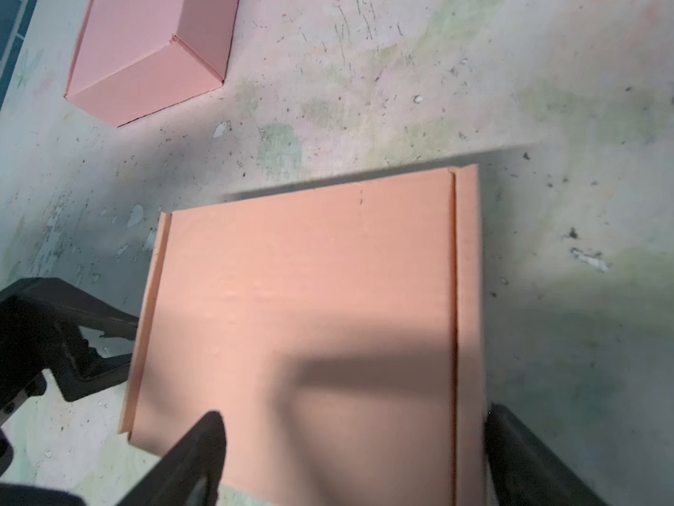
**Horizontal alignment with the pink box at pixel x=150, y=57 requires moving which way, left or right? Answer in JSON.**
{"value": "left"}

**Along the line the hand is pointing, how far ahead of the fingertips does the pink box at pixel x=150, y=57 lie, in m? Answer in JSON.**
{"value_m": 0.191}

